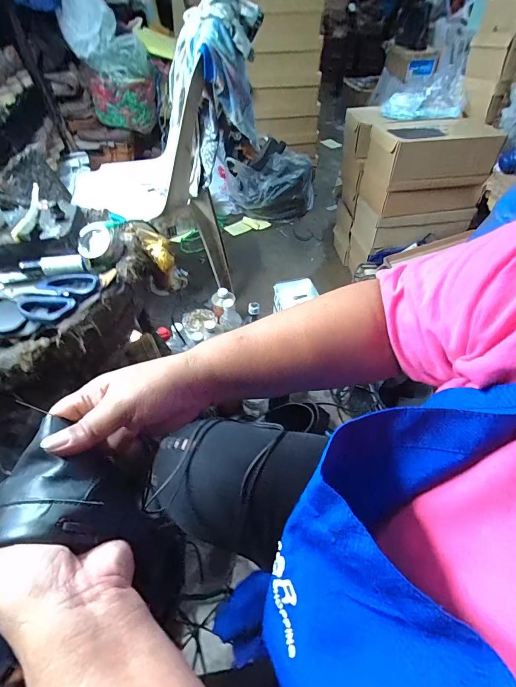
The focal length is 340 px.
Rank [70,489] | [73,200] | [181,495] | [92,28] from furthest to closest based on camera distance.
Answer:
[92,28]
[73,200]
[181,495]
[70,489]

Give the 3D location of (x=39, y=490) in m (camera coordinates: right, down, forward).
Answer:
(-0.148, 0.100, 0.231)

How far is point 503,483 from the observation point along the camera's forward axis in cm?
16.0

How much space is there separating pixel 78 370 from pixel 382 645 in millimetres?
400

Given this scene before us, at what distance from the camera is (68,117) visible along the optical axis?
56.79 inches

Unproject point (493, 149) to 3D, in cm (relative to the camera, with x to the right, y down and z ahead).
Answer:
(66.4, -54.9, 96.2)

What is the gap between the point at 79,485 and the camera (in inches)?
9.40

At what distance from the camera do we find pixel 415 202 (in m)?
1.012

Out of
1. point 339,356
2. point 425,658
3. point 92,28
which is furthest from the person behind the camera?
point 92,28

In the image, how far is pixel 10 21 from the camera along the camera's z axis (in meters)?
1.109

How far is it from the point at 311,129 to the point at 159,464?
1862 millimetres

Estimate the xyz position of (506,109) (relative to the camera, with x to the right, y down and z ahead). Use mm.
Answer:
(705, -665, 965)

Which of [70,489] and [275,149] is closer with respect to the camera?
[70,489]

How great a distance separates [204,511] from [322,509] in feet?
0.883

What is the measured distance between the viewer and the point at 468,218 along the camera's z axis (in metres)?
1.072

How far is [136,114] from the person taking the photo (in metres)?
1.463

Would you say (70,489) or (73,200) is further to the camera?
(73,200)

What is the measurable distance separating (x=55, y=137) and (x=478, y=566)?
1786 millimetres

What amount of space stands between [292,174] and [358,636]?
1639 mm

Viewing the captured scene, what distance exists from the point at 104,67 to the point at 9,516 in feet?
5.511

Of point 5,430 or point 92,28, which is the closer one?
point 5,430

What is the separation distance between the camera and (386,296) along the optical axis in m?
0.278

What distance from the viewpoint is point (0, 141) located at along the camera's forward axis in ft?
3.543
